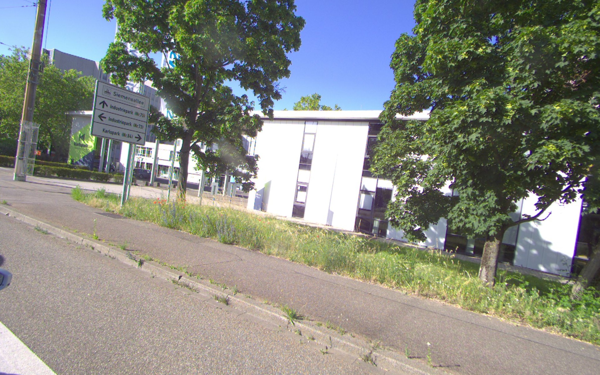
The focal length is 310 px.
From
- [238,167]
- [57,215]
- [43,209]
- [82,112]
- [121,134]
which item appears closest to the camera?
[57,215]

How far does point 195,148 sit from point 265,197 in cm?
1195

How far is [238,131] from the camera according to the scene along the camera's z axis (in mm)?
14145

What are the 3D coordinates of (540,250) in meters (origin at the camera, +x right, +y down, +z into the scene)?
(12.89, 2.81, 16.60)

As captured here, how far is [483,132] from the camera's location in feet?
16.0

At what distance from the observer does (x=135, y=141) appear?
1148cm

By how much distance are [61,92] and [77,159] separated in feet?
48.4

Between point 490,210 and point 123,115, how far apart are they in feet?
39.1

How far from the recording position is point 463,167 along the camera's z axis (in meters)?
6.23

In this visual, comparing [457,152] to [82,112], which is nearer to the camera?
[457,152]

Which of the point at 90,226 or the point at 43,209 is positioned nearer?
the point at 90,226

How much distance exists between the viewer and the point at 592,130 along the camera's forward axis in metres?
4.49

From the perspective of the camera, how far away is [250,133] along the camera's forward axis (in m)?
14.3

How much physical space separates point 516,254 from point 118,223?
19233mm

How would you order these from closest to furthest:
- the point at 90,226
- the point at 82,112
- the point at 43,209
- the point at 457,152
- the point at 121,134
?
1. the point at 457,152
2. the point at 90,226
3. the point at 43,209
4. the point at 121,134
5. the point at 82,112

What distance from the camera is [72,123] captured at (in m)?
46.0

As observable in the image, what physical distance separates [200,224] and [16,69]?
51.9 meters

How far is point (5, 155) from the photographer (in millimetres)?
37590

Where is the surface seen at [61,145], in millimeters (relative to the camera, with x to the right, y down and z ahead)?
(-39202, -7914, 50362)

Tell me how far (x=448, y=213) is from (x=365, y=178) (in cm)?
1316

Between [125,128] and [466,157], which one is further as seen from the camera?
[125,128]

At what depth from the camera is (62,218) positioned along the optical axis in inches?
321

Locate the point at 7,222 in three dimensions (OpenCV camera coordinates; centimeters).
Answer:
(-702, 62, 736)
